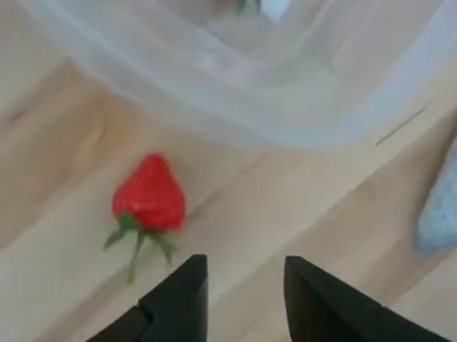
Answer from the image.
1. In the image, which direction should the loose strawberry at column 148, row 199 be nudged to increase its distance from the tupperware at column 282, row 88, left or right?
left
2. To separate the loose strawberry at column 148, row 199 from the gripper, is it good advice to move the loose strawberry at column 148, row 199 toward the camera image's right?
no
